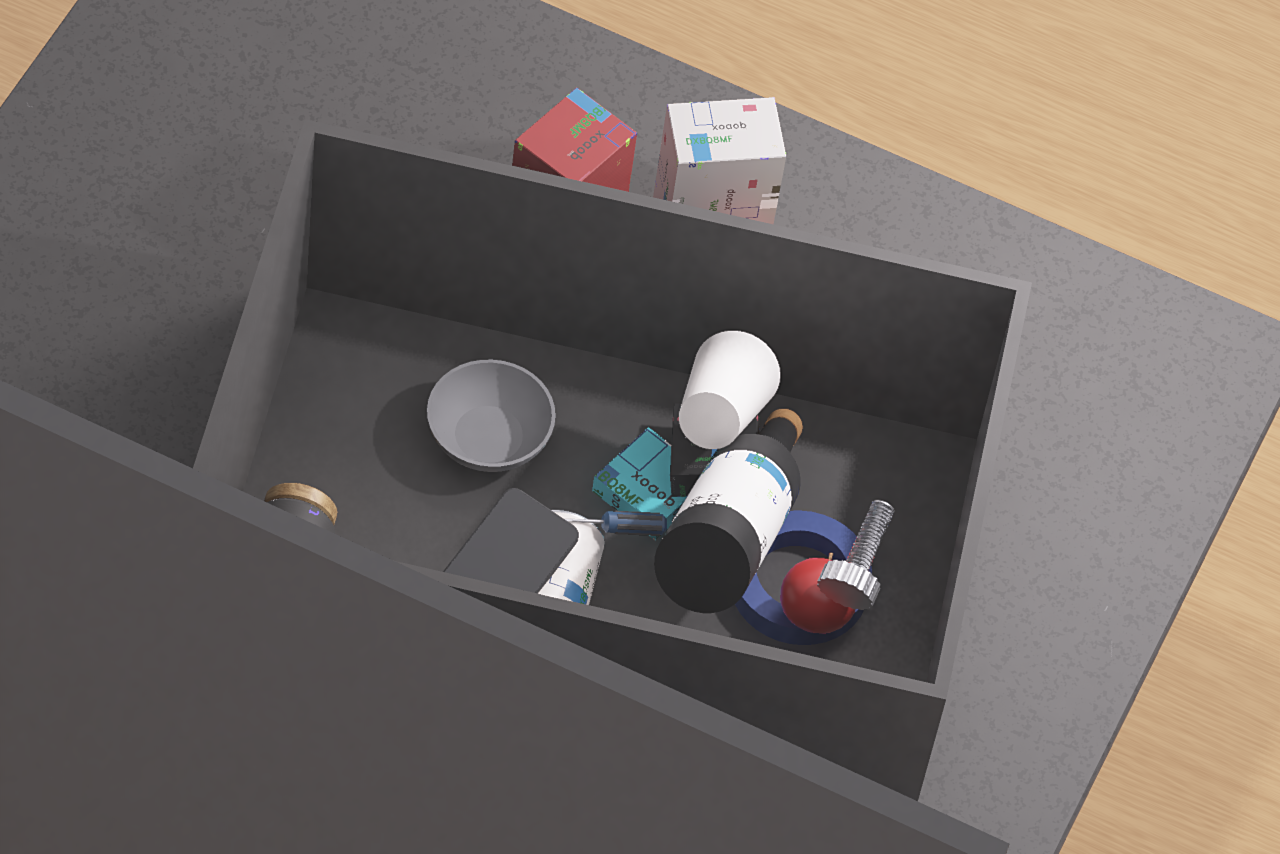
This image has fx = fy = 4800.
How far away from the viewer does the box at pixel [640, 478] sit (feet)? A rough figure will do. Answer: 13 ft
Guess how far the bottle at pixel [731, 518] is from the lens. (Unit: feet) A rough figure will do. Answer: 12 ft
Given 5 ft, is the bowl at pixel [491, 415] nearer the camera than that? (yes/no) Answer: no
